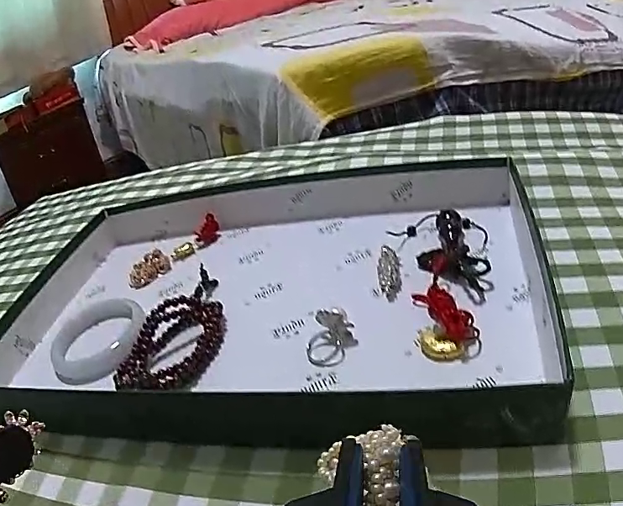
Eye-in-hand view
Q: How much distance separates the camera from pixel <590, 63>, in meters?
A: approximately 0.844 meters
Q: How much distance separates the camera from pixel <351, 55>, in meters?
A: approximately 0.661 meters
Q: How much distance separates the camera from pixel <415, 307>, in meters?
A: approximately 0.270 meters
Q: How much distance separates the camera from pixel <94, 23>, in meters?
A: approximately 2.157 meters
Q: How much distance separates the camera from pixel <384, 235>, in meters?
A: approximately 0.341 meters
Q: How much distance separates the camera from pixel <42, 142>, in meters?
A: approximately 2.011 meters
